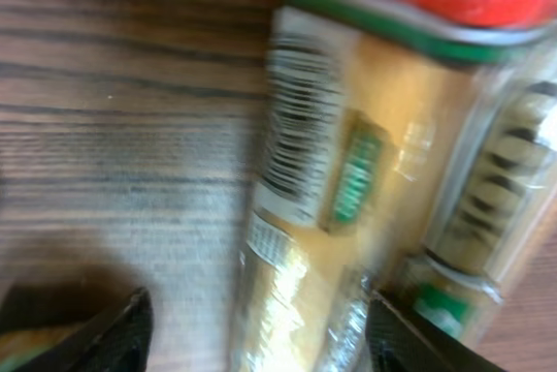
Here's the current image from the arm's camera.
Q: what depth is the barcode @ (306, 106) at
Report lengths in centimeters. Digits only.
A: 8.3
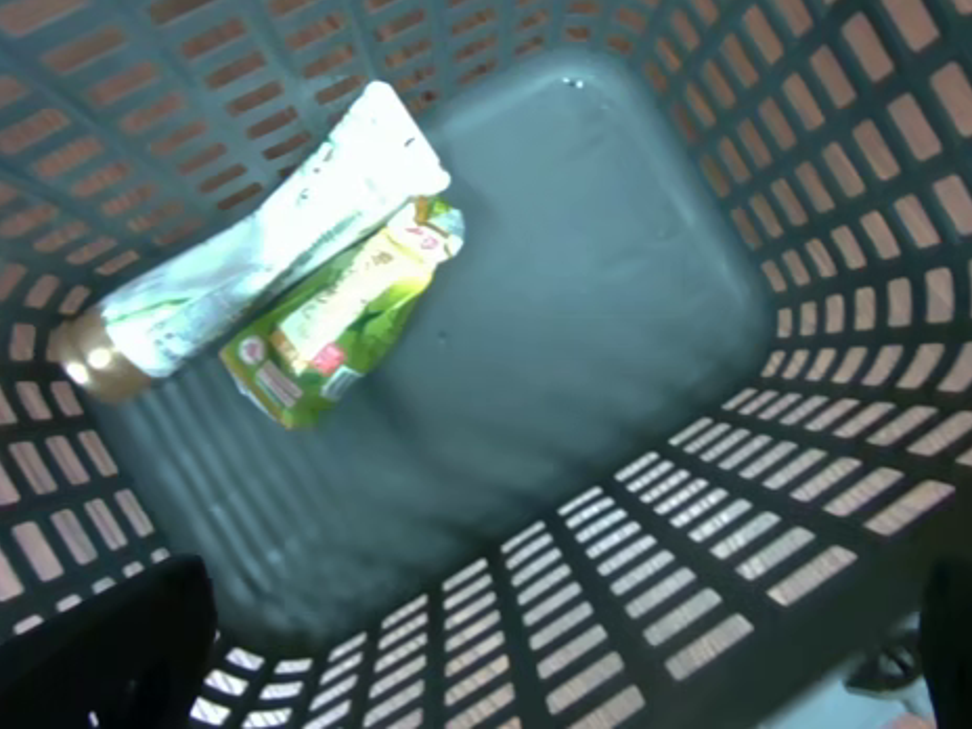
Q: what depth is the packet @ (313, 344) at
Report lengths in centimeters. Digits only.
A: 33.2
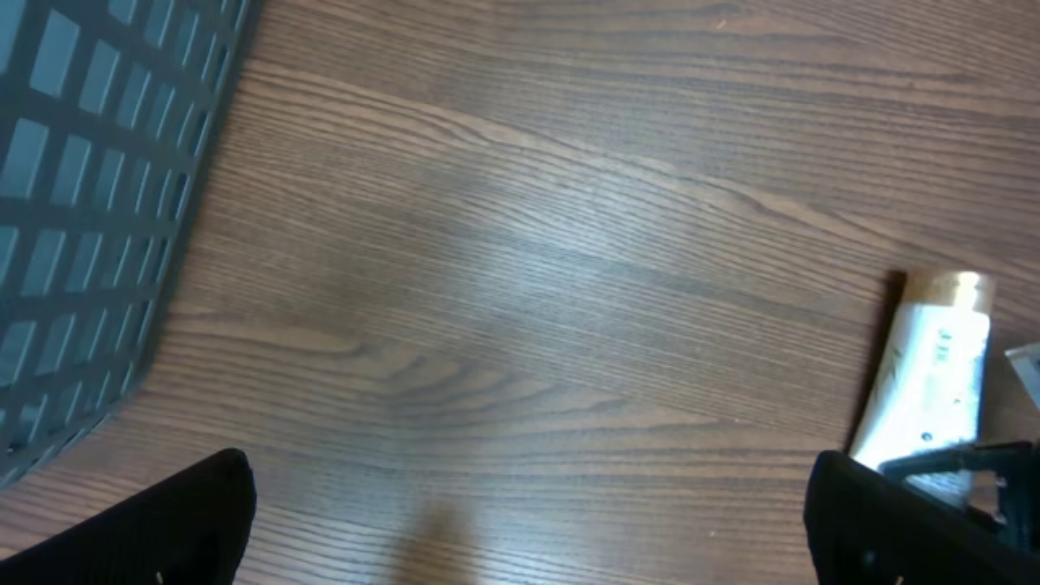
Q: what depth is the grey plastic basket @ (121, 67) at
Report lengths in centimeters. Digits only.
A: 20.2
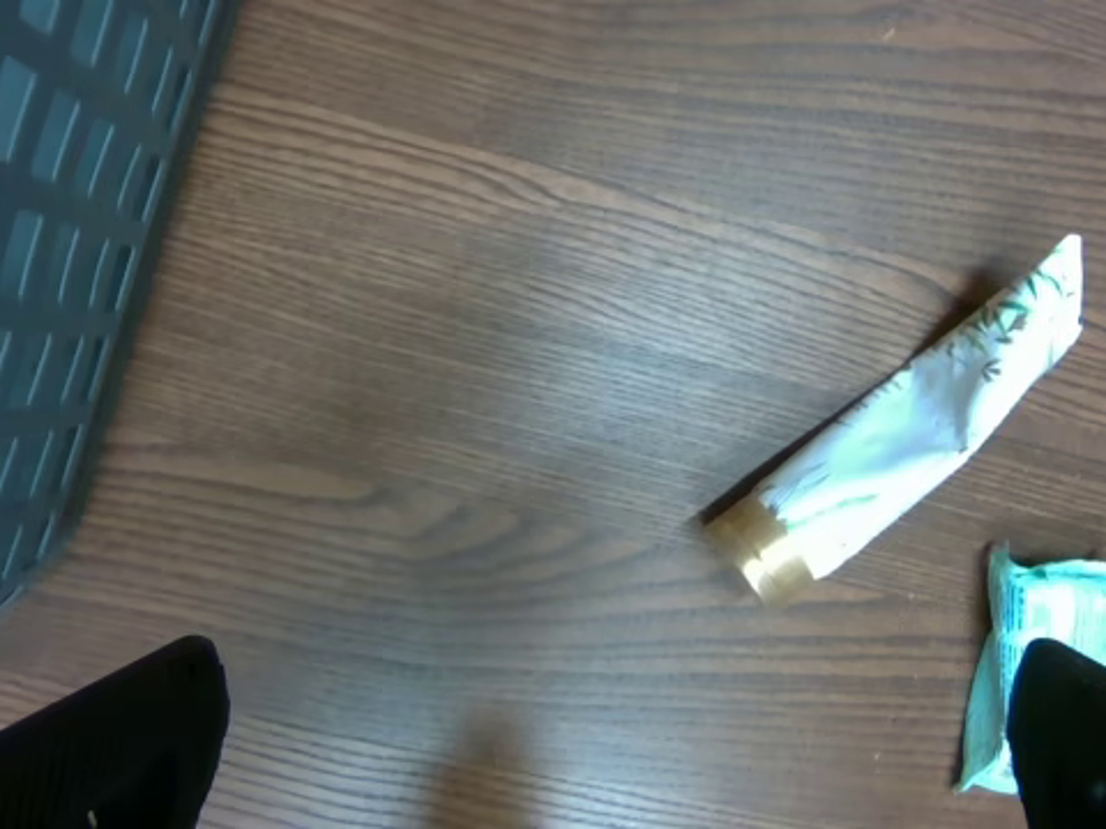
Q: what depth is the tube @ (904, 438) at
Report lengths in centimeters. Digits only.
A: 33.8
